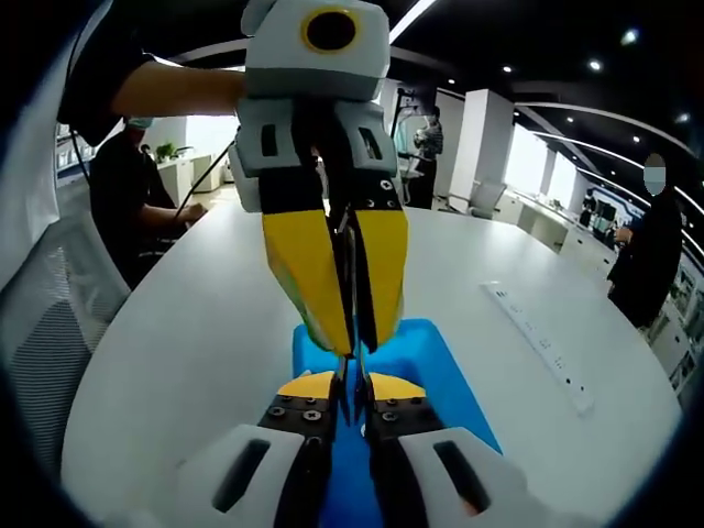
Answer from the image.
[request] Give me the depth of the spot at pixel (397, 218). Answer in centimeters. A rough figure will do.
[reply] Maybe 9 cm.
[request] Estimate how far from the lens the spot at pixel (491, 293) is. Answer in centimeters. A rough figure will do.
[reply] The camera is 35 cm from the spot at pixel (491, 293).
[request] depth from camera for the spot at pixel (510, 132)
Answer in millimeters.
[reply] 3002 mm, roughly.
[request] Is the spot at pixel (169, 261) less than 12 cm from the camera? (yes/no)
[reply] No.
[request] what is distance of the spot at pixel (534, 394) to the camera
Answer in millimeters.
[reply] Somewhere near 175 mm.
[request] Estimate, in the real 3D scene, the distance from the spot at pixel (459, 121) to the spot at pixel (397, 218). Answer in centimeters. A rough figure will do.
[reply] ~501 cm
